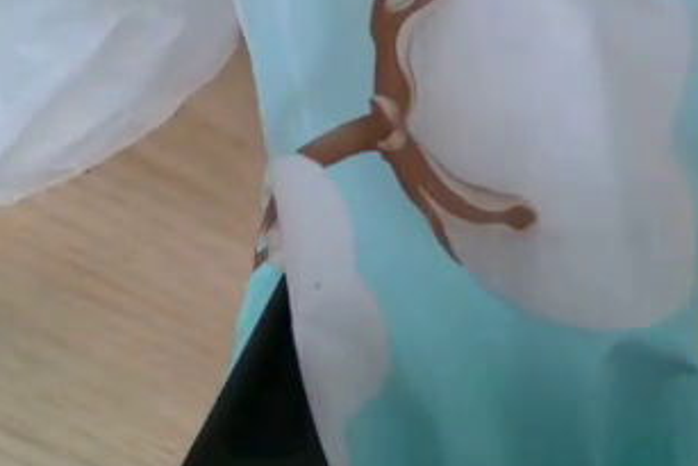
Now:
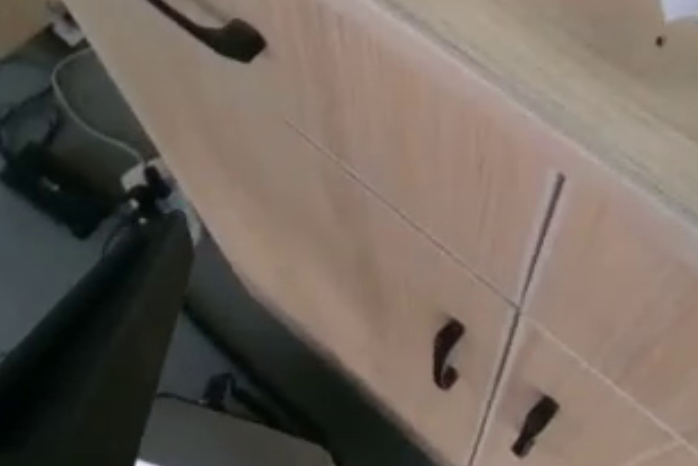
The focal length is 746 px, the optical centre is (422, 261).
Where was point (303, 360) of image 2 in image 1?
hidden
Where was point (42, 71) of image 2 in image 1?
out of view
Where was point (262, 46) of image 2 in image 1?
out of view
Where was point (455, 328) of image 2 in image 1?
out of view
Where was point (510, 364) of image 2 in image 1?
out of view
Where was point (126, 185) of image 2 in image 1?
out of view
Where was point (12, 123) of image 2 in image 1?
out of view
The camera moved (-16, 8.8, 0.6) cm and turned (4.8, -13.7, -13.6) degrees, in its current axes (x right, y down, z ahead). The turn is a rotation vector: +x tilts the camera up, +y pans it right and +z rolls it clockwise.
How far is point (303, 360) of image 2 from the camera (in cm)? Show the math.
Same point in image 1: hidden, so can't triangulate
Estimated depth ≈ 115.3 cm
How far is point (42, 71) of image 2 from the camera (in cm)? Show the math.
Same point in image 1: out of view, so can't triangulate
Estimated depth ≈ 136.8 cm
